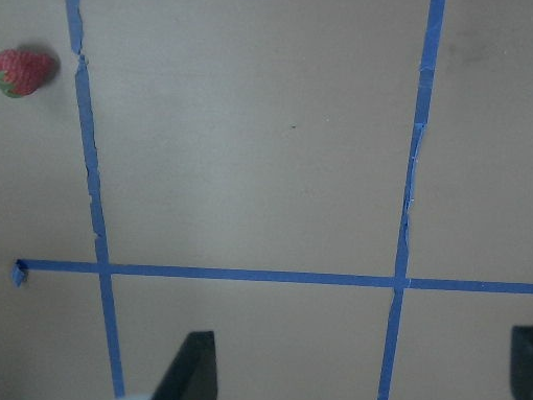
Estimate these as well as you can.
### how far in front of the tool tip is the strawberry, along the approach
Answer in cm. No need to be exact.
17

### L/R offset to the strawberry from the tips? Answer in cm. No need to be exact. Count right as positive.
-22

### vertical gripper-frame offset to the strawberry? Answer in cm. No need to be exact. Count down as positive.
-10

